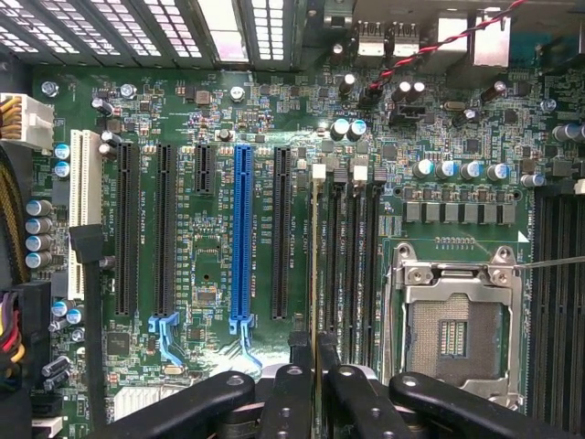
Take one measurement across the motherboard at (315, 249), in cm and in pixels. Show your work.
Physical size ≈ 26.8 cm
Opposite edges: (37, 252), (531, 248)
Size in the image = √((531 - 37)² + (252 - 248)²) = 494 px
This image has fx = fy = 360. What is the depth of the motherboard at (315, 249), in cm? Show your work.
Distance = focal length · physical size / size in the image = 360 · 26.8 / 494 = 19.5 cm
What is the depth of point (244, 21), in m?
0.15
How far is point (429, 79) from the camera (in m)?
0.20
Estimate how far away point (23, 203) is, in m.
0.18
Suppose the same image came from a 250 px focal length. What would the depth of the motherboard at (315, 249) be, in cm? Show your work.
Distance = focal length · physical size / size in the image = 250 · 26.8 / 494 = 13.6 cm
